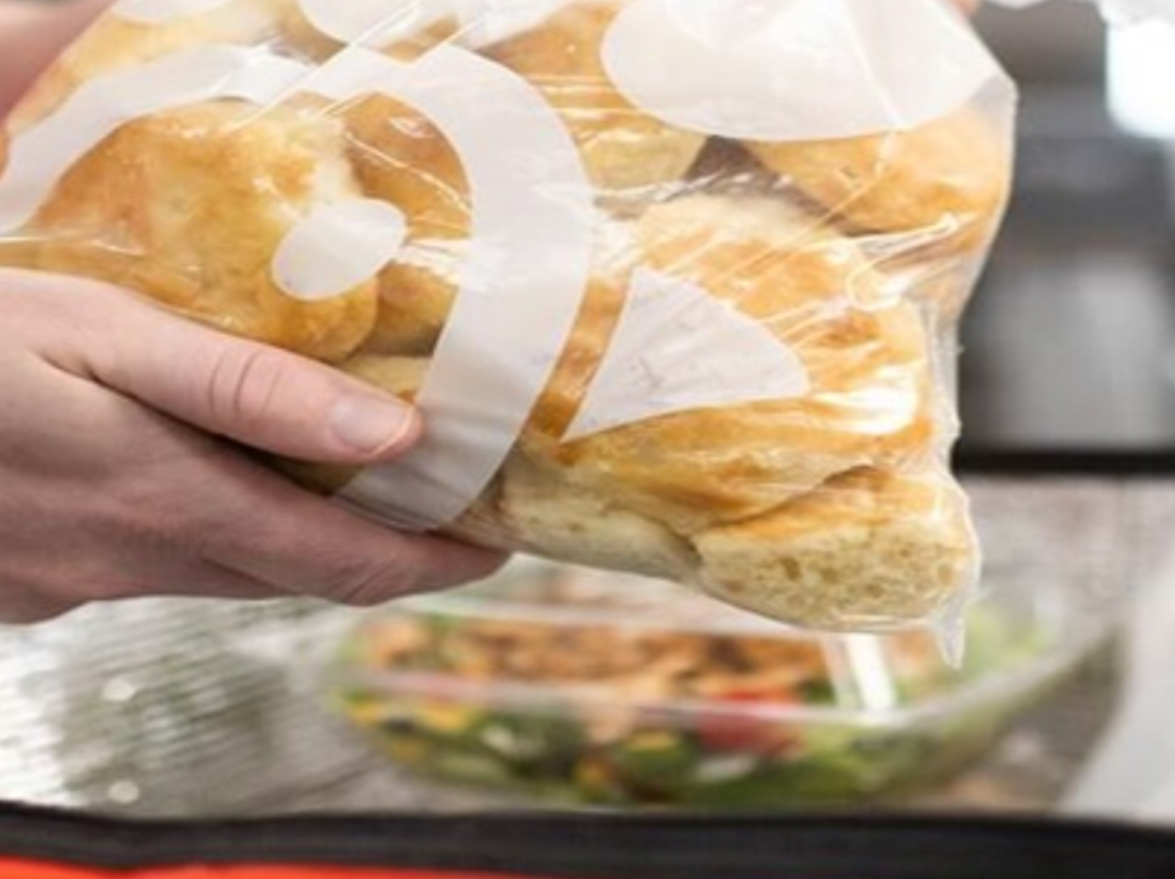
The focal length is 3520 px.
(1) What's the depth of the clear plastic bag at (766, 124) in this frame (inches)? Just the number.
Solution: 27.7
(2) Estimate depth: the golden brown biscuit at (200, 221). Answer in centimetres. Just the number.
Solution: 68.4
